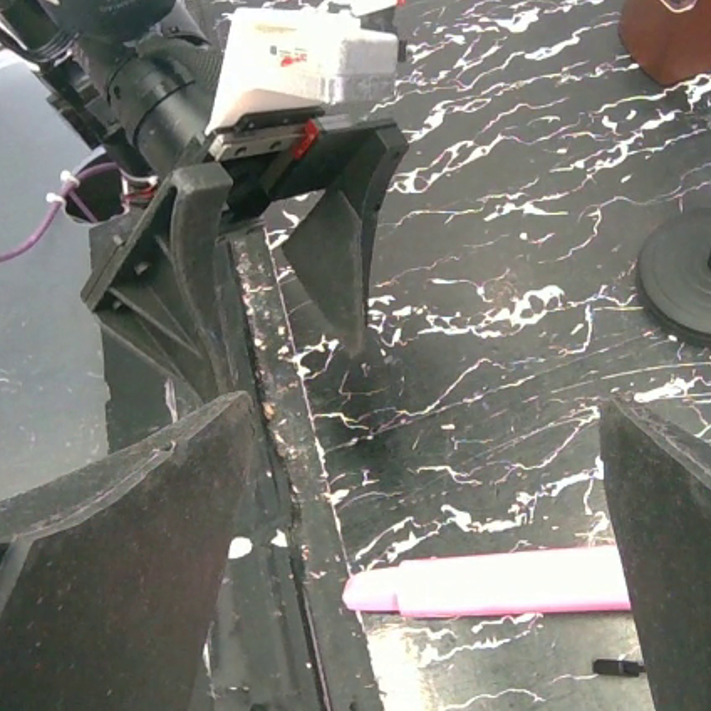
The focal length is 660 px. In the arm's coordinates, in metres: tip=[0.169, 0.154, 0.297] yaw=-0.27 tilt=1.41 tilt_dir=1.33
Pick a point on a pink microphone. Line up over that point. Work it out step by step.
Pink microphone: pixel (505, 582)
Spot straight below the gripper: (505, 590)
Offset right in the picture ≈ 0.001 m
Offset up in the picture ≈ 0.004 m
Picture right, in the arm's axes = (cos(yaw), sin(yaw)) = (cos(-0.27), sin(-0.27)) = (0.964, -0.267)
Picture up, in the arm's axes = (-sin(yaw), cos(yaw)) = (0.267, 0.964)
Move = offset right * picture right + offset up * picture up = 0.001 * (0.964, -0.267) + 0.004 * (0.267, 0.964) = (0.002, 0.004) m
Target = tip + move = (0.169, 0.154) + (0.002, 0.004) = (0.171, 0.158) m
Length of the move = sqrt(0.002^2 + 0.004^2) = 0.004 m
Lined up before moving (within 0.02 m)? 0.004 < 0.02, so yes
